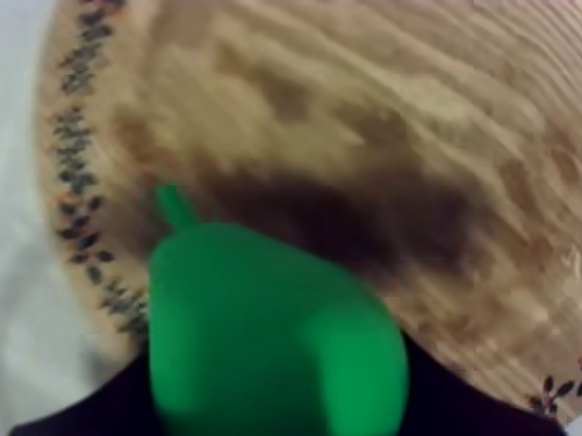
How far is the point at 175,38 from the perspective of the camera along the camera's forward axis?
0.185 m

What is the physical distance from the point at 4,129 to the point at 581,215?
0.298 meters

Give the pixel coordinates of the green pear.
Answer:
[270,329]

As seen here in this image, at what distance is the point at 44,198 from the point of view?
19.9 cm

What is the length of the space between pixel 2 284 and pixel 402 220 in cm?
22.3

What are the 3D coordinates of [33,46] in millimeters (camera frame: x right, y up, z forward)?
(-138, 93, 200)

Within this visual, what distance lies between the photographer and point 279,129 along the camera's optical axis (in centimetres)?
18.7

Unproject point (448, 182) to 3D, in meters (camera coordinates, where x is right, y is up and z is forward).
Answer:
(0.067, 0.015, 0.182)

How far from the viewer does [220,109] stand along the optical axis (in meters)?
0.188

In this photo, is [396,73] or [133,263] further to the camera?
[133,263]

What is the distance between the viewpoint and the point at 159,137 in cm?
19.2

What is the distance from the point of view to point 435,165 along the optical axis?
181 mm

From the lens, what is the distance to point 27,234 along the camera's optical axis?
0.216 meters

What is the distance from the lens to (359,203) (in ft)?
0.618

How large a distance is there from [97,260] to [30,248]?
0.170ft

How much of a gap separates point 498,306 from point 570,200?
0.059 metres

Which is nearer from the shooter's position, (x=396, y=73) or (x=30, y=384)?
(x=396, y=73)

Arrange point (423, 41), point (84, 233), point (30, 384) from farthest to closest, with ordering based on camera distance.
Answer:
point (30, 384), point (84, 233), point (423, 41)
